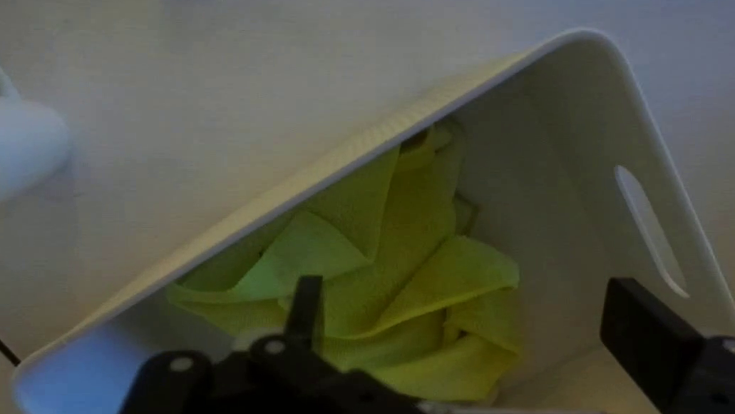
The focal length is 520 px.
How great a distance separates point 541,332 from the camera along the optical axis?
46.4 cm

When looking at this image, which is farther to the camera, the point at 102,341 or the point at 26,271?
the point at 26,271

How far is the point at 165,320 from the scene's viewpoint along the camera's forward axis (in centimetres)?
44.2

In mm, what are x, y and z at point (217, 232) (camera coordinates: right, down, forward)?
(-101, 17, 352)

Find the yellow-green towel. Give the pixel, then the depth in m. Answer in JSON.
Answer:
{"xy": [407, 276], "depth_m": 0.377}

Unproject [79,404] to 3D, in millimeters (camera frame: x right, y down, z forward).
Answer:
(-181, 124, 325)

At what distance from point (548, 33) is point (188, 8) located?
0.899 feet

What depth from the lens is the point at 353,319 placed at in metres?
0.36

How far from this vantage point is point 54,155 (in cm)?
38.5

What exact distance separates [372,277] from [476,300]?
0.08 m

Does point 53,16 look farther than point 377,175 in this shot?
Yes

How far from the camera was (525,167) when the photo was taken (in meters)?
0.42

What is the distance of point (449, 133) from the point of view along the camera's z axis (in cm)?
39.2

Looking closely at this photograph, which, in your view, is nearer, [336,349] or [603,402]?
[336,349]

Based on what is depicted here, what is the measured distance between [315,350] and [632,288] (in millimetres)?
90

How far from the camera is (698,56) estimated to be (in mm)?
410

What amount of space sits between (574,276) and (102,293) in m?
0.41

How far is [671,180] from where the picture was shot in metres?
0.27
